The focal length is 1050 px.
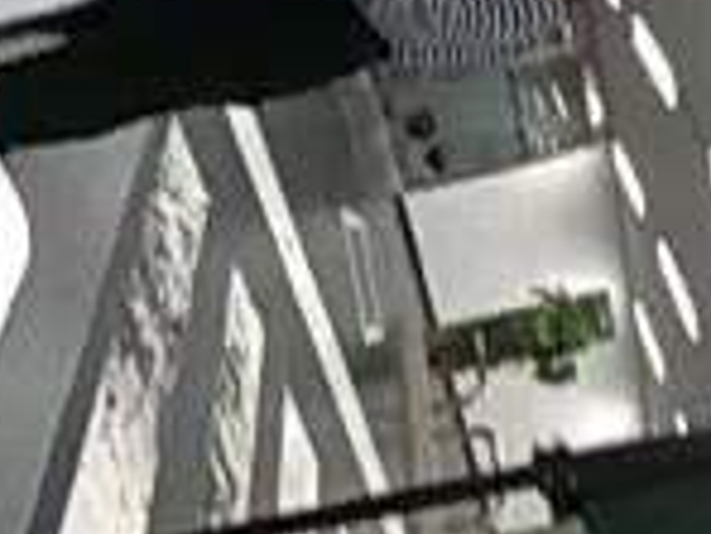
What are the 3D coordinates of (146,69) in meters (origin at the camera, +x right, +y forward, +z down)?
(-0.407, 2.032, -0.378)

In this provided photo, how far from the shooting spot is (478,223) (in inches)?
357.03

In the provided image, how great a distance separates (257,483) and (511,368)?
5.452m

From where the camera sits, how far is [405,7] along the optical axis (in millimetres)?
1959

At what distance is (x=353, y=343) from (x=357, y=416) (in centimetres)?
58.0

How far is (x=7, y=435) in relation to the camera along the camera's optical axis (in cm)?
225.7

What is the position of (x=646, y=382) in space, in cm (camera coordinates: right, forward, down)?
(251.5, 916.7, 101.9)

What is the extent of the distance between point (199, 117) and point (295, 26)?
2.656 metres

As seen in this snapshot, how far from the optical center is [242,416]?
4109mm

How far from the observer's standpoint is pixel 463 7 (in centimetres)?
198.2

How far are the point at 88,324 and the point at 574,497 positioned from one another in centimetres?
149.0

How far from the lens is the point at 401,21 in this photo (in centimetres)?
197.5

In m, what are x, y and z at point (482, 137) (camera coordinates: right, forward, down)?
(1.058, 8.980, -1.079)

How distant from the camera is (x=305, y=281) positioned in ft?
19.492

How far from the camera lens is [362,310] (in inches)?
295.39

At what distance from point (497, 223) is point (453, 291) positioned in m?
0.687

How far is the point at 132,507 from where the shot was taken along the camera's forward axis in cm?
282.3
